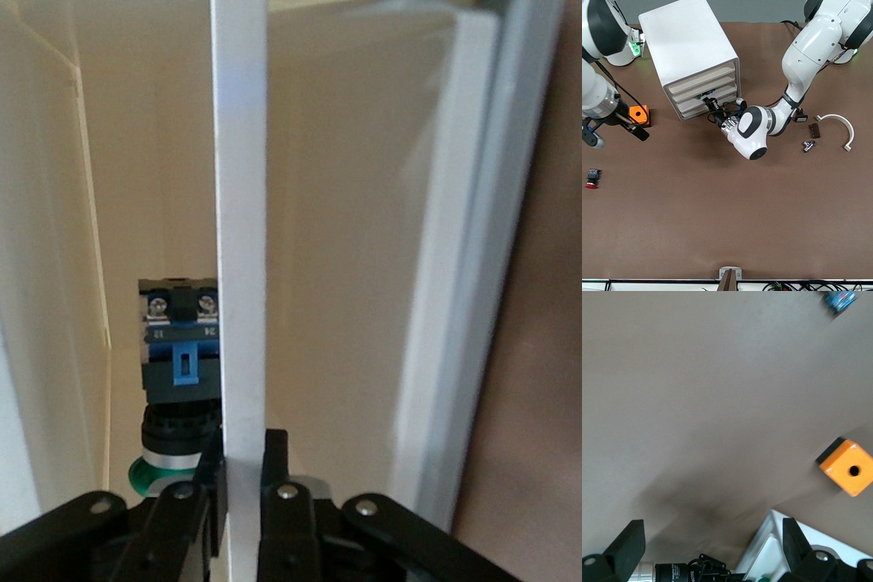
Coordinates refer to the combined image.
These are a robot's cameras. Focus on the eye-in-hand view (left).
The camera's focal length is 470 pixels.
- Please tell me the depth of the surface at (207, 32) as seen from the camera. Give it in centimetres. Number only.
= 26.0
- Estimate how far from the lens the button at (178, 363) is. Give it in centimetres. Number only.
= 16.6
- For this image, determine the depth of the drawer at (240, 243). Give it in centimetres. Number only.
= 10.9
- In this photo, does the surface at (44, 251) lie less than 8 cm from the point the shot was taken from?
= no
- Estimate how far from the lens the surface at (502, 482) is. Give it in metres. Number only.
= 0.164
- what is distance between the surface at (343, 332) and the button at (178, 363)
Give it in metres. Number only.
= 0.098
